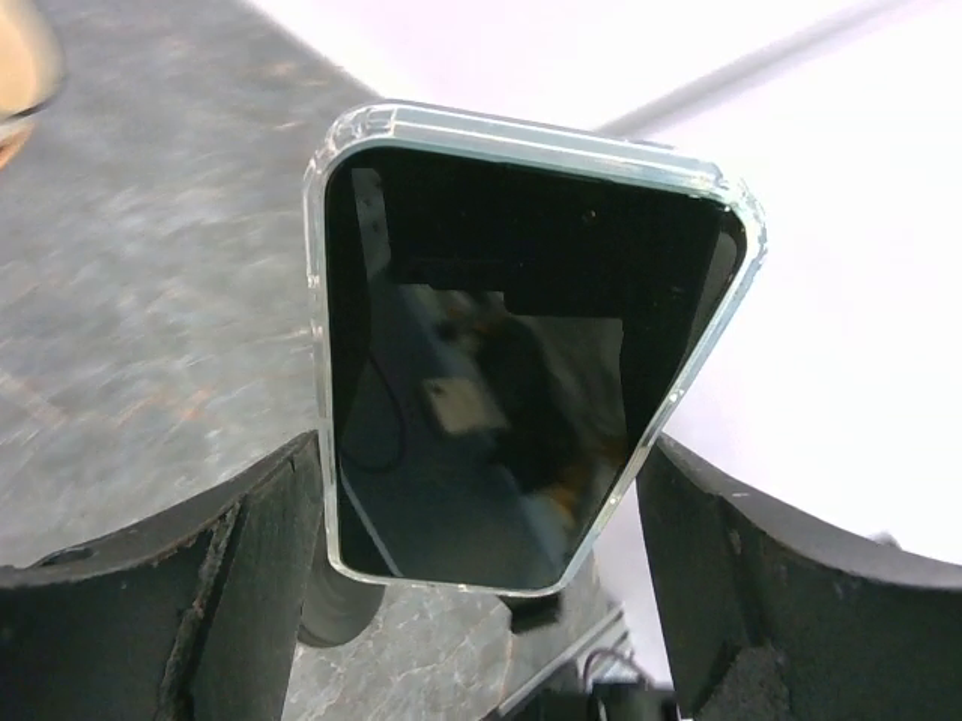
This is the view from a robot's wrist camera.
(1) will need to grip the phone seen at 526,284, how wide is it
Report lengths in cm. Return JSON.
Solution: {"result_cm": 7.6}
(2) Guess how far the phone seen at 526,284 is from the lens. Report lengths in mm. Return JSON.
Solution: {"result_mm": 107}
